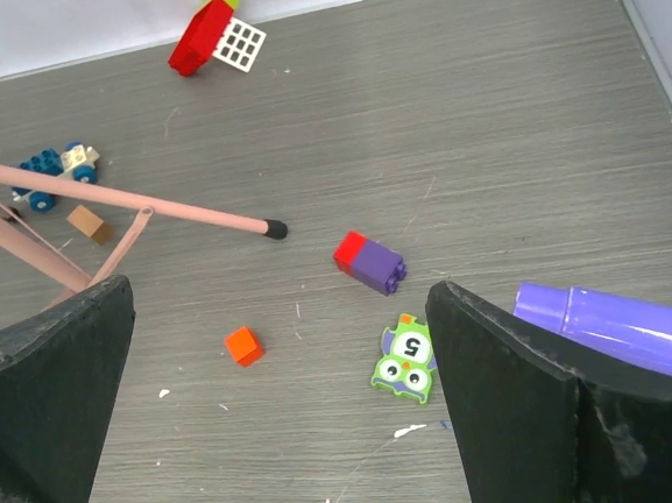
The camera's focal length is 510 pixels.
If a robot misplaced the green owl block near (404, 361) onto the purple microphone's location, which direction in the image fixes it, right or left? left
Suppose the purple microphone got nudged directly toward the orange cube near (243, 346). Would it move to the left or right in the image? left
If grasping right here misses the green owl block near (404, 361), was the gripper too far to the left or right in the camera view? left
